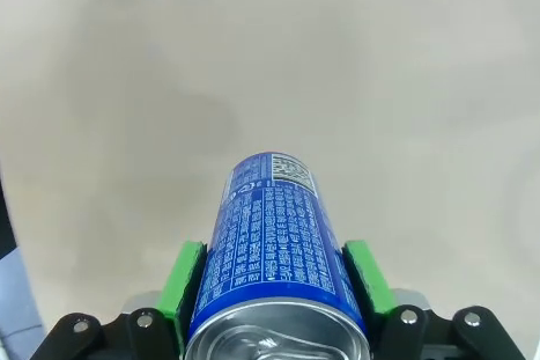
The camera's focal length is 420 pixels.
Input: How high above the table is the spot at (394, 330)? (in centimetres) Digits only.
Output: 26.7
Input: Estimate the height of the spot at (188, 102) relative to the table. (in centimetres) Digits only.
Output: 0.0
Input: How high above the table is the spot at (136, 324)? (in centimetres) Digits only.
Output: 27.1
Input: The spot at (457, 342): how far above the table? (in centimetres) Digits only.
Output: 26.8
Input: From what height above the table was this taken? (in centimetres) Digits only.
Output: 35.0
